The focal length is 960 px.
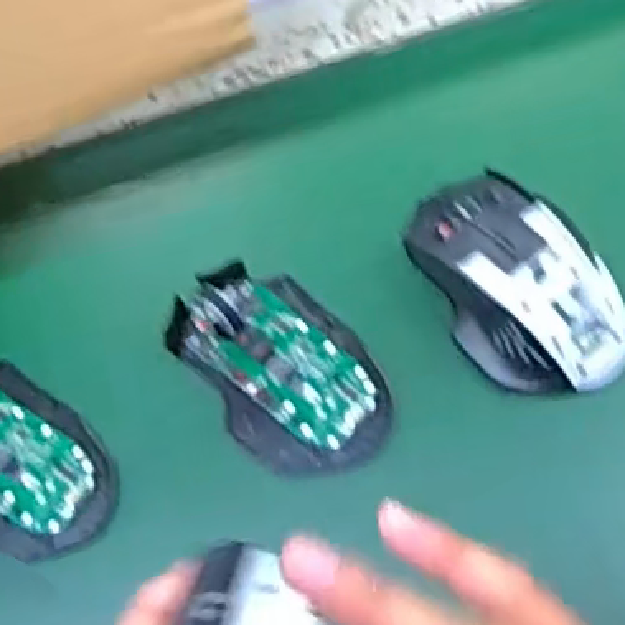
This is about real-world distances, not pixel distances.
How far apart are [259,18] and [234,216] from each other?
110 mm

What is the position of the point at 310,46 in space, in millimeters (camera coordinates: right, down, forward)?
(-1, -145, 533)

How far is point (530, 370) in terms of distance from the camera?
44.2 centimetres

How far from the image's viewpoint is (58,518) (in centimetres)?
42.8

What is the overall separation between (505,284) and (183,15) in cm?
17.8

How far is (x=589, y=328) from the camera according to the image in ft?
1.453

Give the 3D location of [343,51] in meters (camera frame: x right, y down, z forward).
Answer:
(0.017, -0.142, 0.534)

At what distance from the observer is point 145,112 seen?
0.528 meters

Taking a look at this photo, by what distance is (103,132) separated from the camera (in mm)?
524

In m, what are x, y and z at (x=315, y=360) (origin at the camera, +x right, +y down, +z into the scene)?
(0.001, 0.023, 0.452)

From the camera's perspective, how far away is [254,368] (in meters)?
0.451

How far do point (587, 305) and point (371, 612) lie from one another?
0.239 metres

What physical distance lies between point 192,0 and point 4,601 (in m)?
0.314

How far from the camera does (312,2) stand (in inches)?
21.30

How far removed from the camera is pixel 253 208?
1.862 feet

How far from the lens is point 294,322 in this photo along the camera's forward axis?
460 millimetres

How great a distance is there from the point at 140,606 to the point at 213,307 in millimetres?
170
